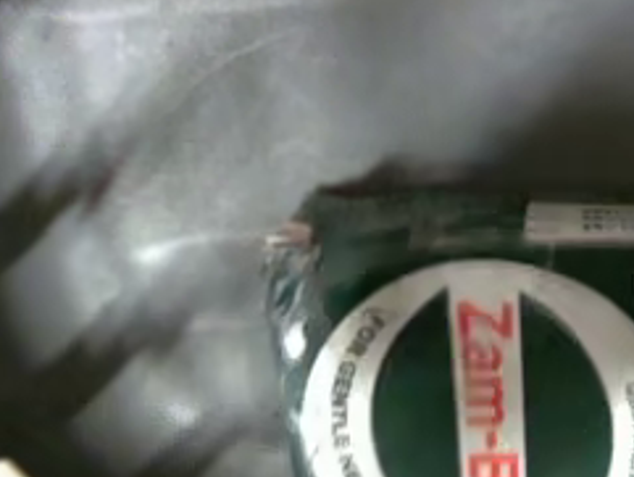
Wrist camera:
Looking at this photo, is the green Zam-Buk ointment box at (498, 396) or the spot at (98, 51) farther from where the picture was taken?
spot at (98, 51)
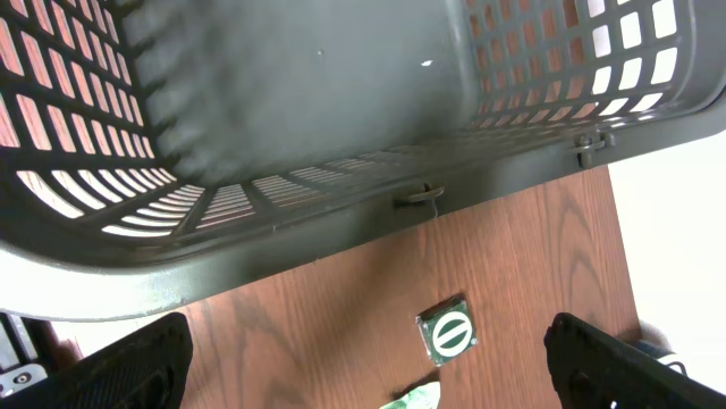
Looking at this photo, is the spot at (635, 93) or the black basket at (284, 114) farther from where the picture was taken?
black basket at (284, 114)
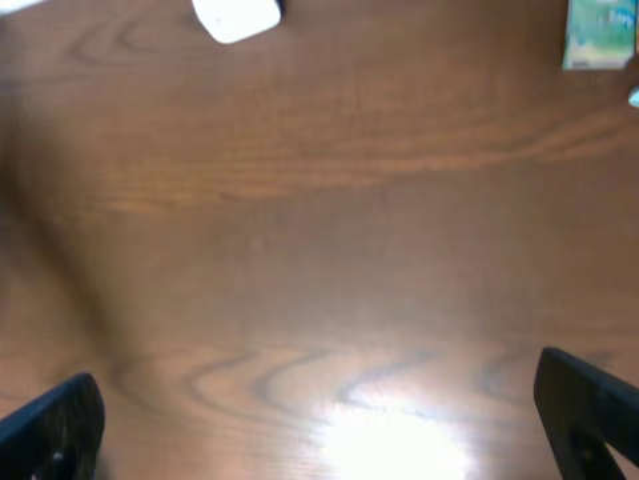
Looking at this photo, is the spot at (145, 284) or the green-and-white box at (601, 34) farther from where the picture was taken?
spot at (145, 284)
